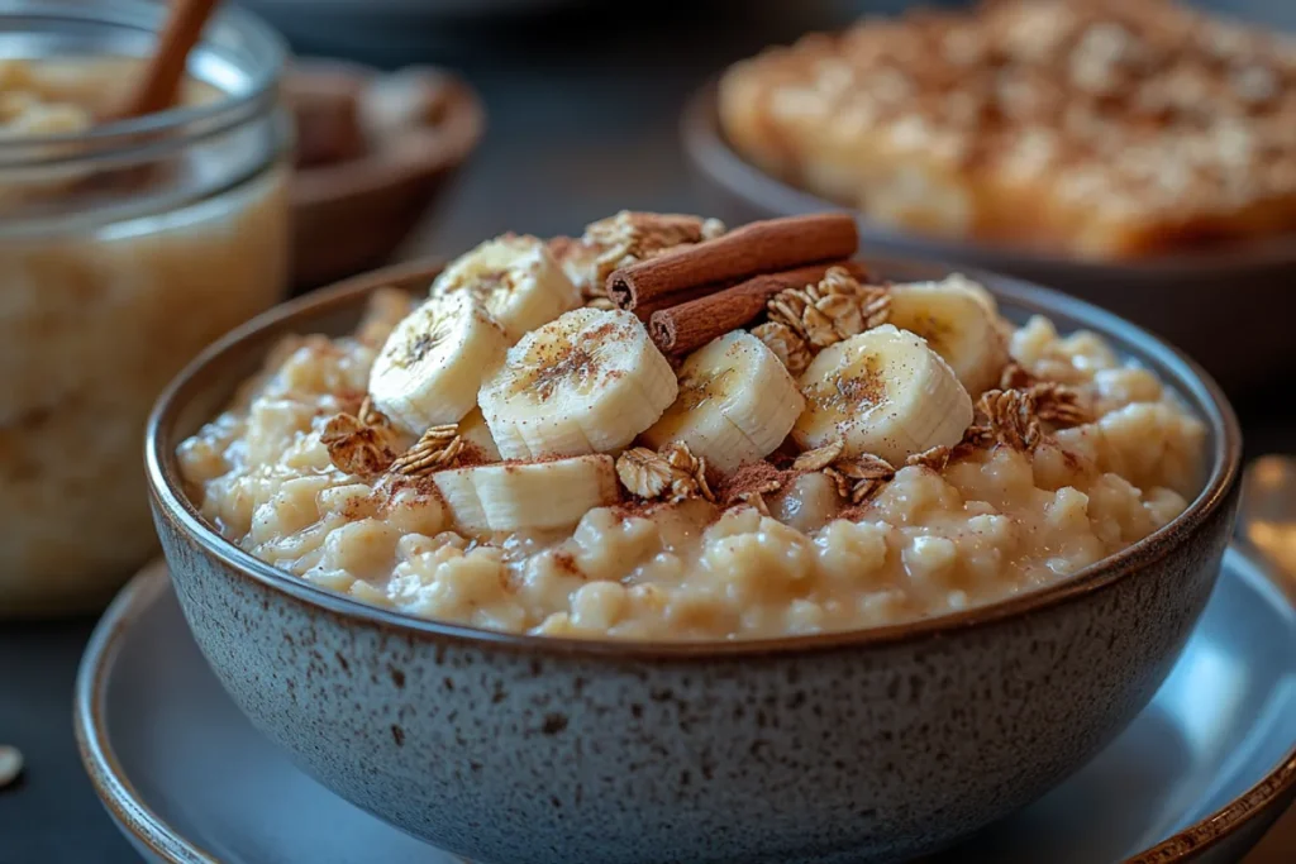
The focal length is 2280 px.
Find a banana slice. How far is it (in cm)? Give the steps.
Position in the image: (577, 386)
Endpoints: (486, 420), (665, 358)
Apparent size = √((665 - 486)² + (420 - 358)²) = 189 px
Actual size ≈ 2.7 cm
Depth = focal length · actual size / apparent size = 2280 · 2.7 / 189 = 32.6 cm
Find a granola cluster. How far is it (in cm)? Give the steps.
Position in the image: (625, 247)
Endpoints: (562, 268), (716, 219)
Apparent size = √((716 - 562)² + (268 - 219)²) = 162 px
Actual size ≈ 2.6 cm
Depth = focal length · actual size / apparent size = 2280 · 2.6 / 162 = 36.6 cm
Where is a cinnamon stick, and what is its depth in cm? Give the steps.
Position in the image: (737, 257)
Endpoints: (609, 287), (856, 228)
Apparent size = √((856 - 609)² + (287 - 228)²) = 254 px
Actual size ≈ 4.0 cm
Depth = focal length · actual size / apparent size = 2280 · 4.0 / 254 = 35.9 cm
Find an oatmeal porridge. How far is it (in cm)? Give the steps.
Position in the image: (692, 438)
Endpoints: (179, 453), (1197, 438)
Apparent size = √((1197 - 179)² + (453 - 438)²) = 1018 px
Actual size ≈ 14.6 cm
Depth = focal length · actual size / apparent size = 2280 · 14.6 / 1018 = 32.7 cm
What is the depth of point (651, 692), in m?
0.286
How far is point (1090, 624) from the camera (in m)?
0.300
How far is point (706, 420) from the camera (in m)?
0.324
